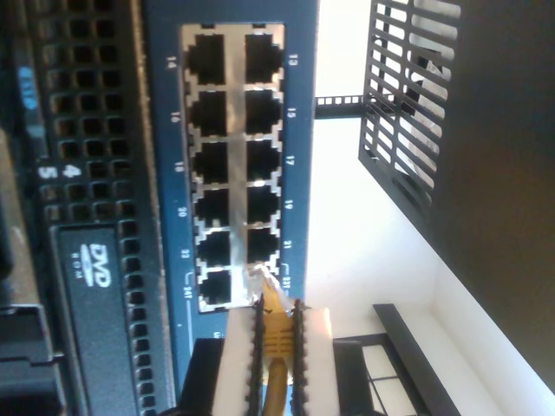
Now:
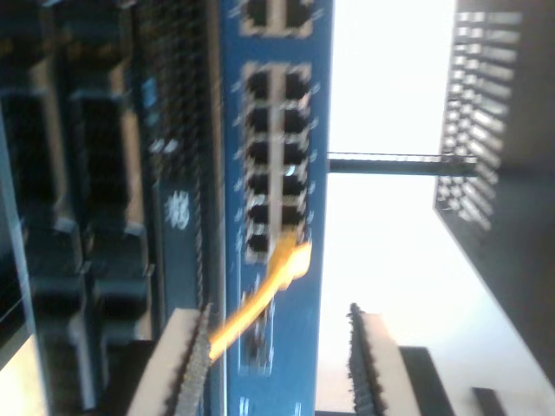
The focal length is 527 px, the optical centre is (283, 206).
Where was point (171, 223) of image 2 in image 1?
[85, 280]
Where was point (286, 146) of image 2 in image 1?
[251, 145]
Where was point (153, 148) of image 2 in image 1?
[42, 174]
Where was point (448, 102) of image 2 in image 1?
[370, 40]
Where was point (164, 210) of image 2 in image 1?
[71, 263]
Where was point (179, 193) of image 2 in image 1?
[93, 237]
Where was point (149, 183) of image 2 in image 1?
[41, 227]
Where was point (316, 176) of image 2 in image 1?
[296, 186]
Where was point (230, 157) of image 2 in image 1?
[167, 172]
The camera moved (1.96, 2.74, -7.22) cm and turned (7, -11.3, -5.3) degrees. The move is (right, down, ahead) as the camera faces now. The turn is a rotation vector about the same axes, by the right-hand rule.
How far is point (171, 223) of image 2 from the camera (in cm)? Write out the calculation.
In image 1: (85, 280)
Lens distortion: small
Corrected for the turn = (85, 280) rotated by (-7, 11.3, 5.3) degrees = (185, 328)
Parallax in y = 328 - 223 = 105 px
Pixels from centre = 328 - 206 = 122 px
Depth = (focal length * move down - pixels from centre * move ahead) / parallax = (527 * 2.74 - 122 * (-7.22)) / 105 = (1443.98 - (-880.84)) / 105 = 2324.82 / 105 = 22.1 cm
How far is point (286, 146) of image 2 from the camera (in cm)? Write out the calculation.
In image 1: (251, 145)
Lens distortion: small
Corrected for the turn = (251, 145) rotated by (-7, 11.3, 5.3) degrees = (358, 212)
Parallax in x = 358 - 286 = 72 px
Pixels from centre = 358 - 283 = 75 px
Depth = (focal length * move right - pixels from centre * move ahead) / parallax = (527 * 1.96 - 75 * (-7.22)) / 72 = (1032.92 - (-541.5)) / 72 = 1574.42 / 72 = 21.9 cm
